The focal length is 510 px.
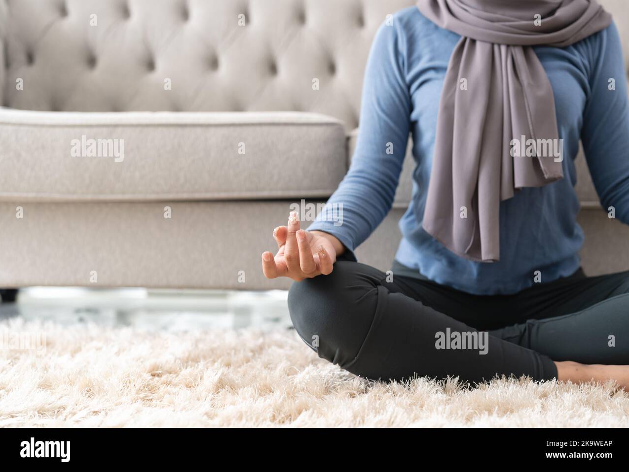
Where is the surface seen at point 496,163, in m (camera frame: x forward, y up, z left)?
(0.77, 0.11, -0.27)

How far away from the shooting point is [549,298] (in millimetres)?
774

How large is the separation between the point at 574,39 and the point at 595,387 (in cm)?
55

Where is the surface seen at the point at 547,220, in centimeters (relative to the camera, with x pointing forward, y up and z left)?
(79, 2, -36)

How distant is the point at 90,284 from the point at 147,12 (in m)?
0.89

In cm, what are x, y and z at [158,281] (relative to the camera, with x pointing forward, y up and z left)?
(109, -10, 33)

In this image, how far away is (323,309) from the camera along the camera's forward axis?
2.08 ft

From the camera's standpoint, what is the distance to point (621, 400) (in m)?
0.59

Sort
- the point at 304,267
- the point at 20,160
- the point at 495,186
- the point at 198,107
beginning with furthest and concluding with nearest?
the point at 198,107
the point at 20,160
the point at 495,186
the point at 304,267

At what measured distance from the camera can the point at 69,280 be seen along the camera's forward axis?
1092mm

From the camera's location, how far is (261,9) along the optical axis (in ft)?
5.01

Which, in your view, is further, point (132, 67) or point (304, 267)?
point (132, 67)

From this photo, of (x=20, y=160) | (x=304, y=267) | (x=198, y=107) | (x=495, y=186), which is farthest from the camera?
(x=198, y=107)

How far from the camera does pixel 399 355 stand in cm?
65

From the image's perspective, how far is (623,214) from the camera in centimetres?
81

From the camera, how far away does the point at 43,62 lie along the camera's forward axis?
1.51 meters

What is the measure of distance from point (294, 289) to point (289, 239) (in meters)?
0.10

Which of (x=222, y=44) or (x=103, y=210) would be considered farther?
(x=222, y=44)

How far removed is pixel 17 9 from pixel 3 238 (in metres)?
0.82

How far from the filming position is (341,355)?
2.14 ft

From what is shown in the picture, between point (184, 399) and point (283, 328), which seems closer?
point (184, 399)

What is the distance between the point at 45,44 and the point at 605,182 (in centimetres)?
151

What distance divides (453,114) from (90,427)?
2.12 ft
